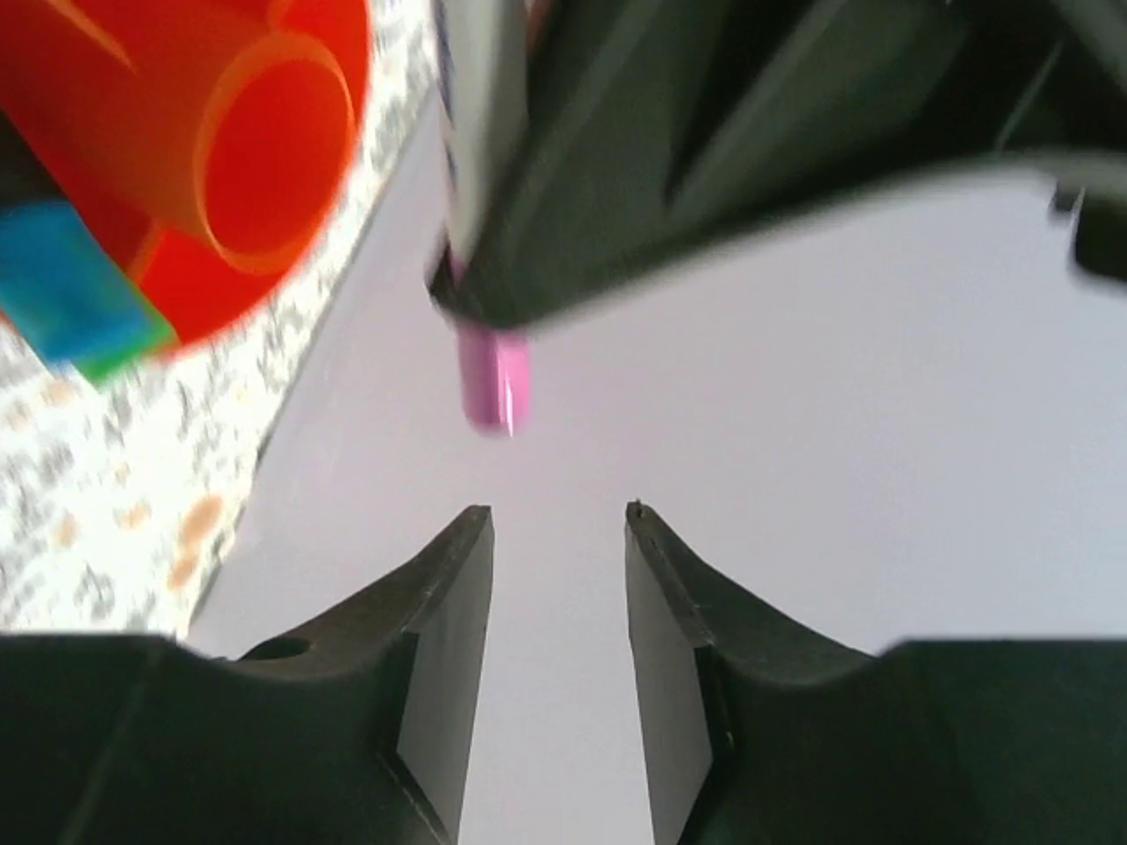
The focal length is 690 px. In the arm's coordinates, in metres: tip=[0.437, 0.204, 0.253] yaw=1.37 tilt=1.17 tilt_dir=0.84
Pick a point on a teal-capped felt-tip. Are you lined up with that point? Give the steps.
Teal-capped felt-tip: at (67, 298)
Spot straight below the gripper: (96, 286)
Gap right in the image ≈ -0.006 m
Gap up in the image ≈ 0.004 m
Image right, in the arm's axes = (cos(yaw), sin(yaw)) = (cos(1.37), sin(1.37)) = (0.199, 0.980)
Image up, in the arm's axes = (-sin(yaw), cos(yaw)) = (-0.980, 0.199)
Move = gap right × image right + gap up × image up = -0.006 × (0.199, 0.980) + 0.004 × (-0.980, 0.199) = (-0.005, -0.005) m
New position = tip + move = (0.437, 0.204) + (-0.005, -0.005) = (0.432, 0.199) m
Length of the move = √((-0.005)² + (-0.005)²) = 0.007 m
Lined up (within 0.02 m)? 0.007 < 0.02, so yes
